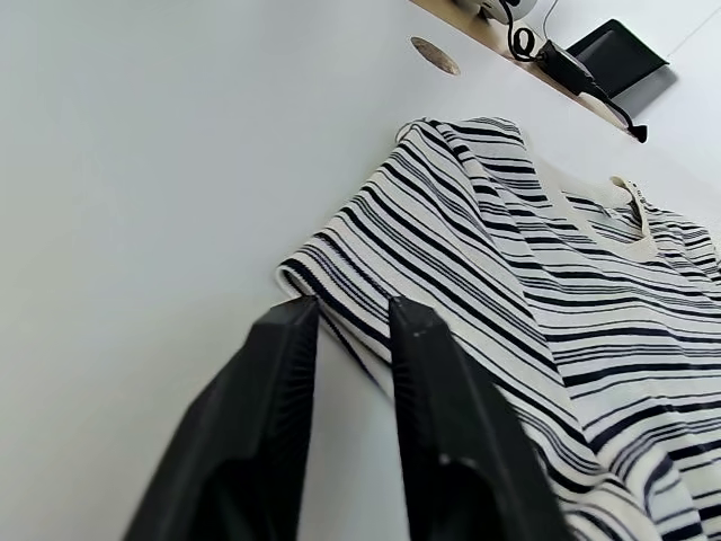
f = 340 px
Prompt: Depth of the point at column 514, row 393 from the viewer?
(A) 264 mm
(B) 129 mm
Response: B

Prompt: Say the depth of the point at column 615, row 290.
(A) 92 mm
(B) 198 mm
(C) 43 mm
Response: B

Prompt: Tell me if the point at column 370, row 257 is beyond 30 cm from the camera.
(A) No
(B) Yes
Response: A

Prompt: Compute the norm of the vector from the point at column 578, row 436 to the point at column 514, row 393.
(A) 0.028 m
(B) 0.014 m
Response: A

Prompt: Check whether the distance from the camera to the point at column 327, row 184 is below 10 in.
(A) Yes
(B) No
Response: A

